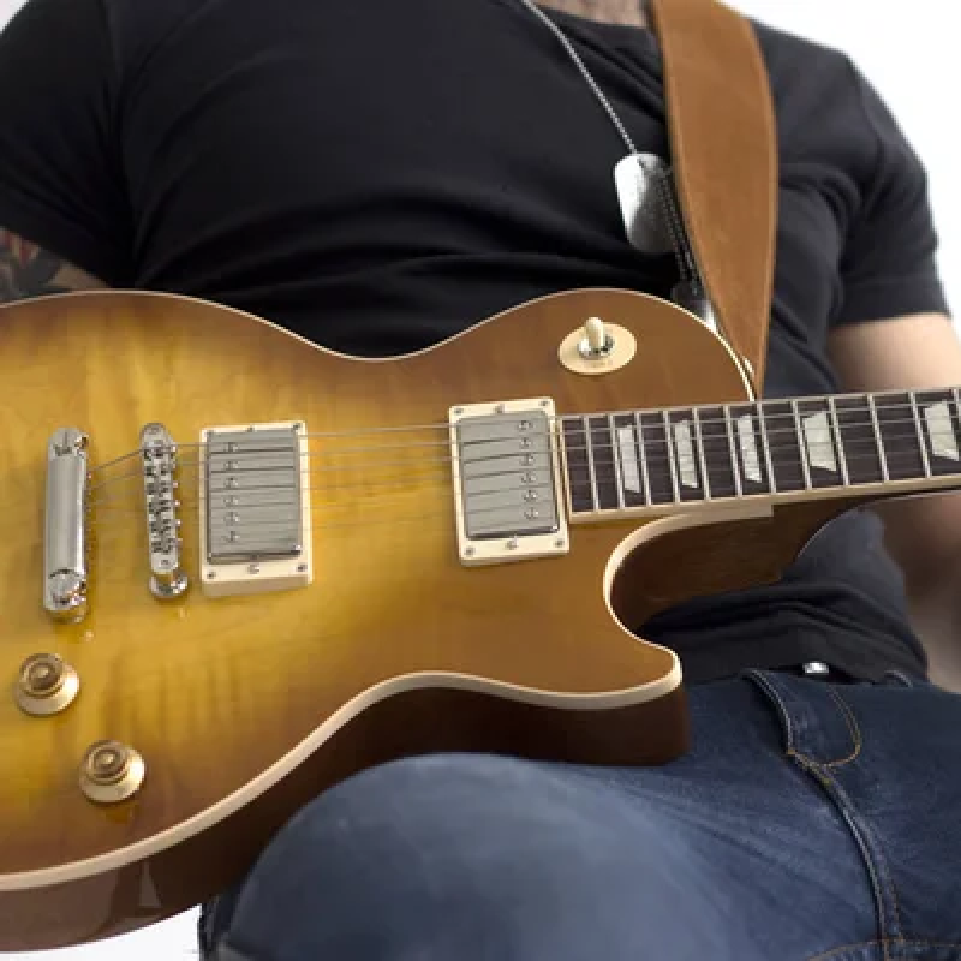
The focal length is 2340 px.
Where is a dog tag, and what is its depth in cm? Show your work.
Location: (645, 203)
Opposite edges: (637, 154), (652, 253)
Apparent size = sqrt((652 - 637)**2 + (253 - 154)**2) = 100 px
Actual size ~ 4.7 cm
Distance = focal length * actual size / apparent size = 2340 * 4.7 / 100 = 110.0 cm
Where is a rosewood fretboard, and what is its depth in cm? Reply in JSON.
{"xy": [957, 431], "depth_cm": 98.8}
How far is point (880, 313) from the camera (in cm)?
123.5
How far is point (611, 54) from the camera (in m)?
1.155
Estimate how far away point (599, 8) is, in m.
1.190
